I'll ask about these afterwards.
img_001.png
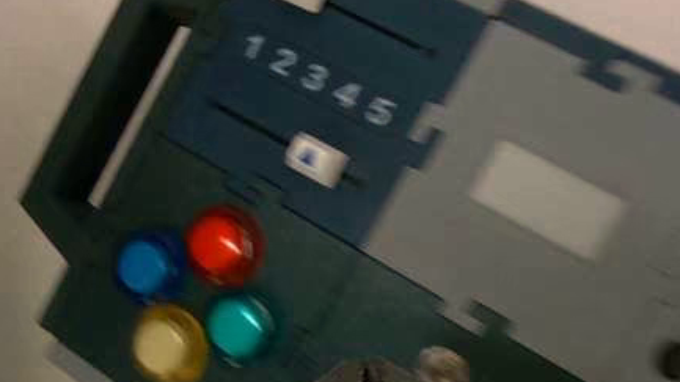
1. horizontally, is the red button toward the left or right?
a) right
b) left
b) left
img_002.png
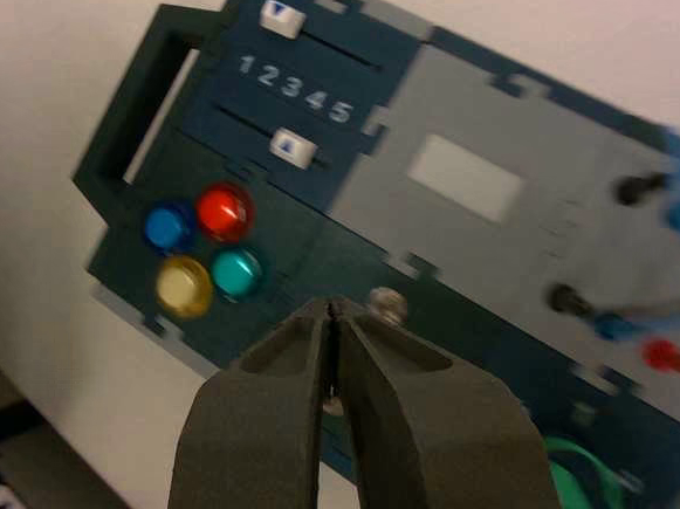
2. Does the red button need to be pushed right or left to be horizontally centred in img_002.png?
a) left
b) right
b) right
